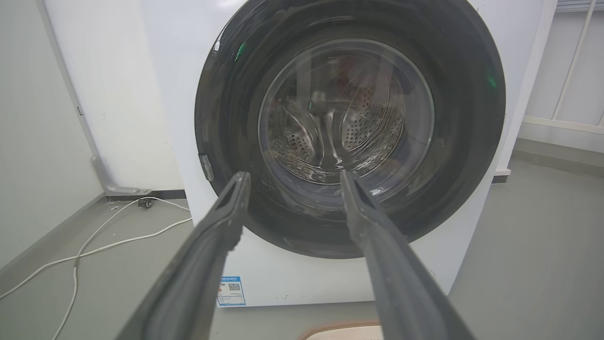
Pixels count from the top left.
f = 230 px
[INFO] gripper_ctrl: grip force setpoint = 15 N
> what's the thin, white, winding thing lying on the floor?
a cable
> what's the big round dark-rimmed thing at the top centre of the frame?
It's the door of a front-loading washing machine.
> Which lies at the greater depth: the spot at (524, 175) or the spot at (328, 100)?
spot at (524, 175)
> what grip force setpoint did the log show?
15 N
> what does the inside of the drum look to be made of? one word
metal
